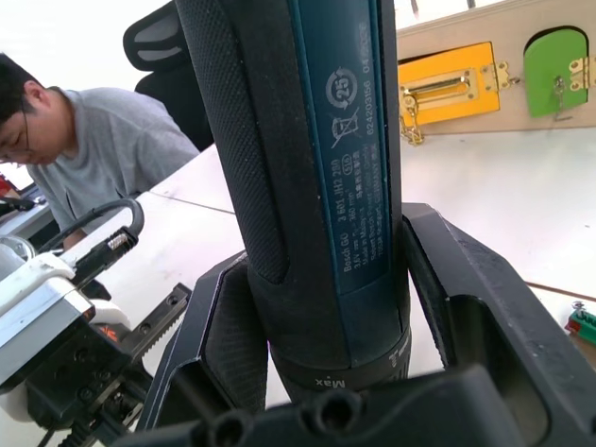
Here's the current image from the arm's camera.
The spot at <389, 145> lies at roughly 6.3 centimetres from the camera.
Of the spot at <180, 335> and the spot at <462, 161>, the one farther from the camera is the spot at <462, 161>.
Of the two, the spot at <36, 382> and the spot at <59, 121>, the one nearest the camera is the spot at <36, 382>.
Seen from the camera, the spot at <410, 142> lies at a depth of 40.8 centimetres.
